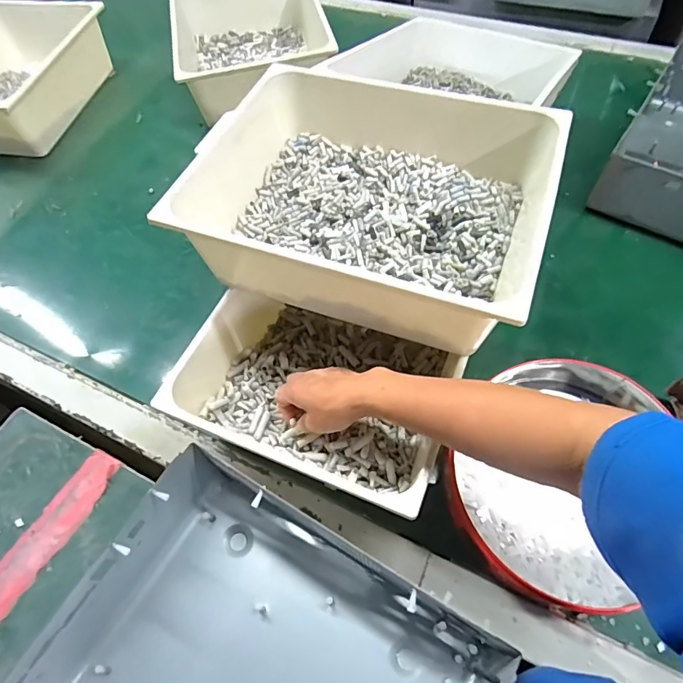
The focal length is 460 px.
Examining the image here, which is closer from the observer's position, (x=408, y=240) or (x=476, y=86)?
(x=408, y=240)

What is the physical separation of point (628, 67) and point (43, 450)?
3.602 feet

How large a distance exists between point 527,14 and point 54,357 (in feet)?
3.525

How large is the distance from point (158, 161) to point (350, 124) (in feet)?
1.342

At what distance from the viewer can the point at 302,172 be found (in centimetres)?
58.4

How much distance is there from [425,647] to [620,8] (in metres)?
1.062

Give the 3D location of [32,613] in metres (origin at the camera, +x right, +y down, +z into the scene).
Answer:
(-0.318, 0.280, 0.475)

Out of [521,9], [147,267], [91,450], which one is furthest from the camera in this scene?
[521,9]

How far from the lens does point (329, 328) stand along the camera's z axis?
62.0 centimetres

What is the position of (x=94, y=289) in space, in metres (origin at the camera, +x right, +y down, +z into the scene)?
(-0.365, -0.077, 0.684)

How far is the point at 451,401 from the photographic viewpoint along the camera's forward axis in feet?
1.202

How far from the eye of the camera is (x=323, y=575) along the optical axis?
472 millimetres

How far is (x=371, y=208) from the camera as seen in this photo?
55.5 cm

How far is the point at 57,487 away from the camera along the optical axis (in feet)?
1.737

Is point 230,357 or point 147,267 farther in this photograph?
point 147,267

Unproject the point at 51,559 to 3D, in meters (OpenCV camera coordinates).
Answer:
(-0.310, 0.233, 0.493)

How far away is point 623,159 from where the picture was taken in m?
0.610

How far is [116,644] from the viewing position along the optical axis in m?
0.443

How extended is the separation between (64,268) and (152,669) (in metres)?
0.554

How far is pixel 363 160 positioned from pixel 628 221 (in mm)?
394

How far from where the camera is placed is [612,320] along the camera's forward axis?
622 mm

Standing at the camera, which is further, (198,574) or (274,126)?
(274,126)

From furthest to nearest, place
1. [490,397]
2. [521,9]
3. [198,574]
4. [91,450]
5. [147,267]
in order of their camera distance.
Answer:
[521,9], [147,267], [91,450], [198,574], [490,397]
